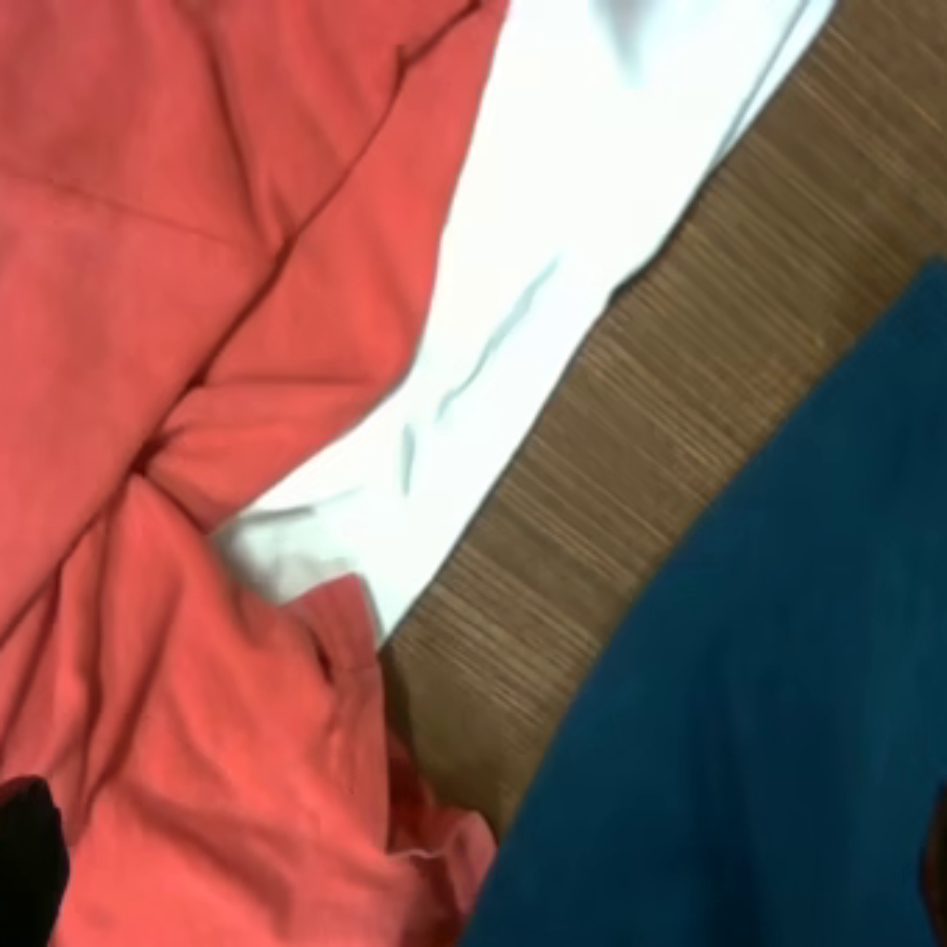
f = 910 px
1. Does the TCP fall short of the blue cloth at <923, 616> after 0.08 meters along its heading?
Yes.
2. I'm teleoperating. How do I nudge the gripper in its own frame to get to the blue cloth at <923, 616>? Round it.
Right by 0.13 meters, then down by 0.08 meters, then forward by 0.15 meters.
